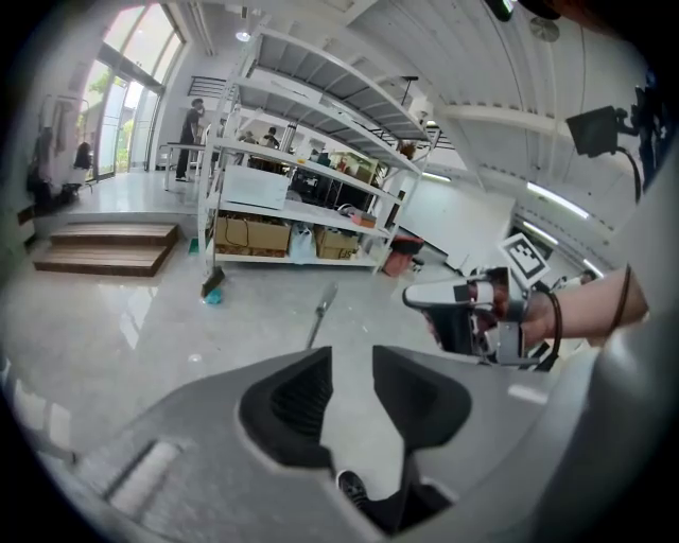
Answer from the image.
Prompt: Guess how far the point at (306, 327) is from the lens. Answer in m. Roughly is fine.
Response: About 0.94 m from the camera.

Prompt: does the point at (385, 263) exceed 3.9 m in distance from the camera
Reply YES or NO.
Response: NO

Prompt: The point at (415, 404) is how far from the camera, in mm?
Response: 63 mm or so.

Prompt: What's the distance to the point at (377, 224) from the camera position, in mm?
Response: Somewhere near 2030 mm.

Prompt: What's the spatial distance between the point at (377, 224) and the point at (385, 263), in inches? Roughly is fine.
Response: Close to 21 in.

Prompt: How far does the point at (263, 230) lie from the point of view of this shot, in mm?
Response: About 1051 mm.

